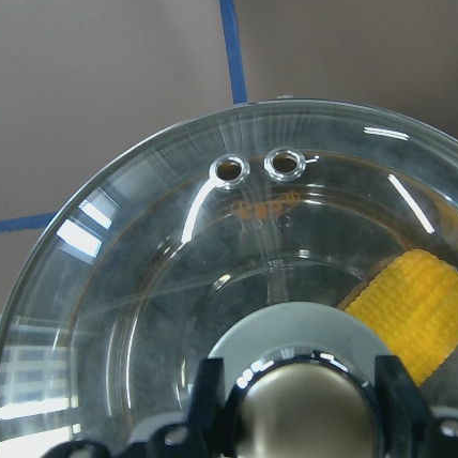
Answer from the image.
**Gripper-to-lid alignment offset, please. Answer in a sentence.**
That's 1.8 centimetres left and 4.8 centimetres up.

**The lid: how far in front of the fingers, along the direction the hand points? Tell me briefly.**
9.2 centimetres ahead.

